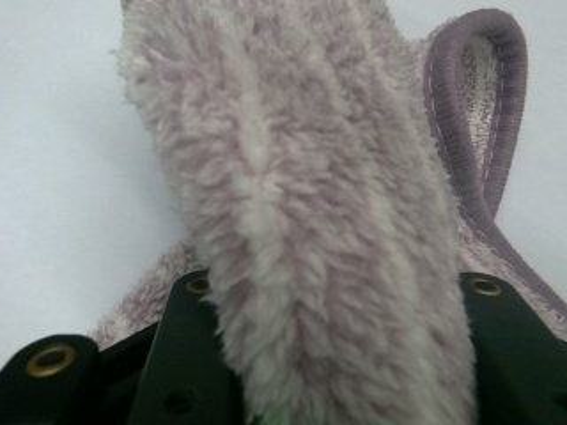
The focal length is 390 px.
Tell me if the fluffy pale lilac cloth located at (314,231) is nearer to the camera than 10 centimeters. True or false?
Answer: true
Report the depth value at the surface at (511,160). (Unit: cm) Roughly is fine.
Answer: 13 centimeters
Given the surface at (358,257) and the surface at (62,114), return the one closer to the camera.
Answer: the surface at (358,257)
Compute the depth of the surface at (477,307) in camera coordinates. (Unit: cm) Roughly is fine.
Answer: 7 centimeters
